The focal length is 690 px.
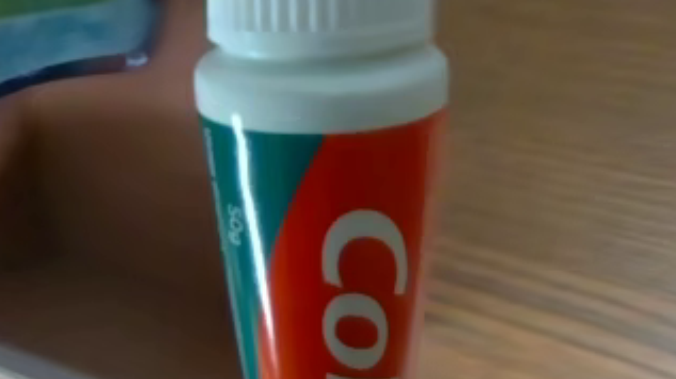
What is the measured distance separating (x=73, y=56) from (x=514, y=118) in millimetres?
149

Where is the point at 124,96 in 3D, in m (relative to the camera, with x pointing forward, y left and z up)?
(0.299, 0.092, 0.040)

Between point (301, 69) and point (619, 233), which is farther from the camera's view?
point (619, 233)

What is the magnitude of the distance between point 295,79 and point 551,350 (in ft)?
0.735

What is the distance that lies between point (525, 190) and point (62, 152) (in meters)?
0.212

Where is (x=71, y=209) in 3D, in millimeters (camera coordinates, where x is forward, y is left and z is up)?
(331, 129, -10)

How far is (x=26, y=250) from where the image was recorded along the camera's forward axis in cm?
33.0

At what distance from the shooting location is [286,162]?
0.180ft

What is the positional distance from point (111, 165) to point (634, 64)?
21.8 cm

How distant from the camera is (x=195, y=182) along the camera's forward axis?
296 millimetres

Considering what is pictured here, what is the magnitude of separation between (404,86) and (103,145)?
0.280 metres

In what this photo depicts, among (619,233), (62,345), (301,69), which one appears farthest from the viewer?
(62,345)

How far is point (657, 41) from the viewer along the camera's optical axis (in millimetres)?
208

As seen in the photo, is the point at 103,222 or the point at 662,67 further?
the point at 103,222

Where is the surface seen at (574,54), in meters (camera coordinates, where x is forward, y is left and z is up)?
(0.218, -0.073, 0.041)

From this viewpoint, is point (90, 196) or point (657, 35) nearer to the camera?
point (657, 35)

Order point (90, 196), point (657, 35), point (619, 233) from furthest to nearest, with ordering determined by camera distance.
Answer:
point (90, 196) → point (619, 233) → point (657, 35)

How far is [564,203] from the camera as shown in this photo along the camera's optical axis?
23.4 cm

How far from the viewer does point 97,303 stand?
0.971 ft

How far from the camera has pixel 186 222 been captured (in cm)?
30.5

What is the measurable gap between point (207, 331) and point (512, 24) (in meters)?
0.165

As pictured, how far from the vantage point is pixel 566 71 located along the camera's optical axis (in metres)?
0.221

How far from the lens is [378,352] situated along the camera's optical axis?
0.061 m
